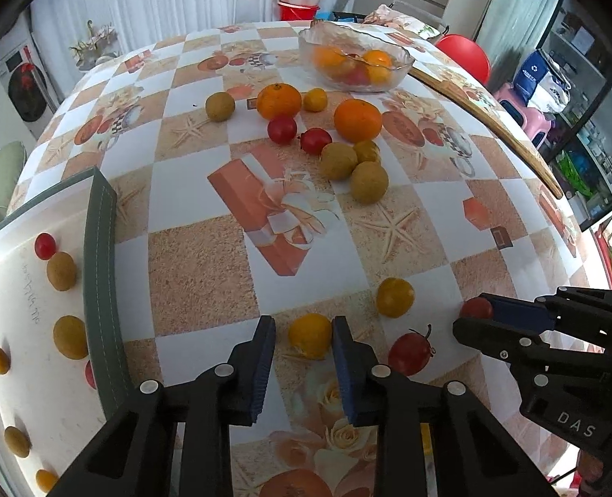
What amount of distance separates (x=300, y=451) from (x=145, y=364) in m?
0.10

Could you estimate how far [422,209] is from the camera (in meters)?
0.17

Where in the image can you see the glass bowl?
(355,59)

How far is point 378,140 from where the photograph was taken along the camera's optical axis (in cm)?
19.3

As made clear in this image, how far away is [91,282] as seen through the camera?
0.310ft

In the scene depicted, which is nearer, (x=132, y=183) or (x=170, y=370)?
(x=170, y=370)

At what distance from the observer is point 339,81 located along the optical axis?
0.21 m

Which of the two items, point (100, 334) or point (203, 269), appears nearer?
point (100, 334)

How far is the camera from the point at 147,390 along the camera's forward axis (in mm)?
58

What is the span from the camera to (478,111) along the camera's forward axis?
0.778ft

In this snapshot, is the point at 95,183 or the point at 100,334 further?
the point at 95,183

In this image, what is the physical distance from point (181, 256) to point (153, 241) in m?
0.02

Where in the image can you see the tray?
[100,266]

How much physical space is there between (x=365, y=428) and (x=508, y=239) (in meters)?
0.19

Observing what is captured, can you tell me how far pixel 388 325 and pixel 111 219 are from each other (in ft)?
0.63

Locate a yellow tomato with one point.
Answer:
(309, 335)

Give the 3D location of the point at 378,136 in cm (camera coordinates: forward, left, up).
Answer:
(19.5, -6.2, 9.7)

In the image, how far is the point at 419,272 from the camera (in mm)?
146

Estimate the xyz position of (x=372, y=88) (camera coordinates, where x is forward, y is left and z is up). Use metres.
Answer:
(0.214, -0.068, 0.165)

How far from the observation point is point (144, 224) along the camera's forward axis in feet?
0.47
